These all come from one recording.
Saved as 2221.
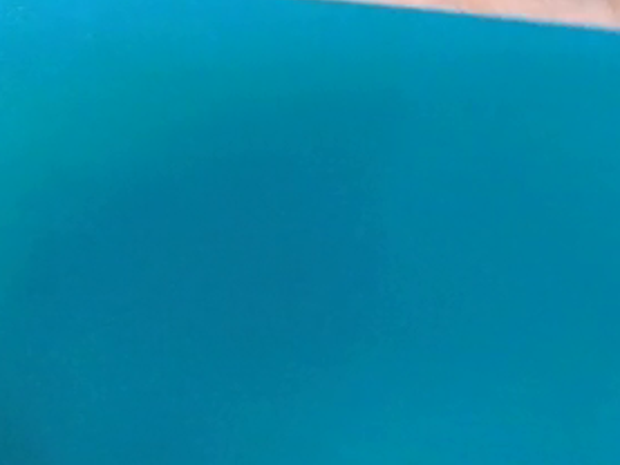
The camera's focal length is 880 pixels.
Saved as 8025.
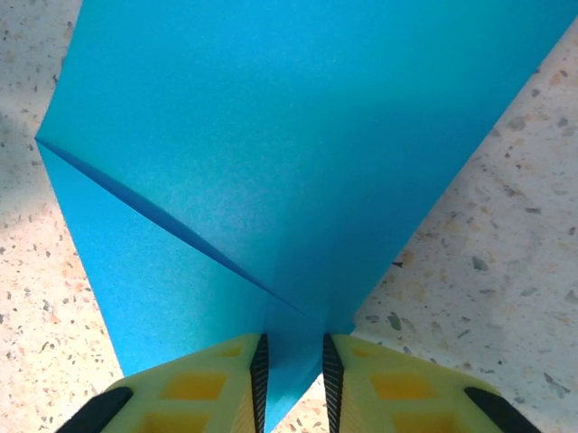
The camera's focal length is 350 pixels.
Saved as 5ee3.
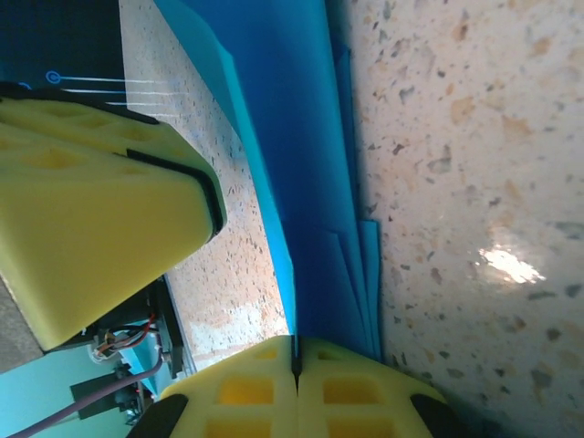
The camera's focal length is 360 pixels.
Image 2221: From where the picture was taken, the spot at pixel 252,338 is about 0.095 meters away.
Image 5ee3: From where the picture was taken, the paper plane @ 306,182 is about 0.088 meters away.
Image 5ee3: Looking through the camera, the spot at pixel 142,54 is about 0.316 meters away.
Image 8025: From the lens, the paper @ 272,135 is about 0.085 meters away.
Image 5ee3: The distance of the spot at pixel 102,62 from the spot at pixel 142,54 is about 0.264 meters.
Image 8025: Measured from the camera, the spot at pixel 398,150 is 0.080 meters away.
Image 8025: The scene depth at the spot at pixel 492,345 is 0.090 meters.
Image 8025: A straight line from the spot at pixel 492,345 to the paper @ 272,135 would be 0.077 meters long.
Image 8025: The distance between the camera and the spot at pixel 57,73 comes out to 0.122 meters.
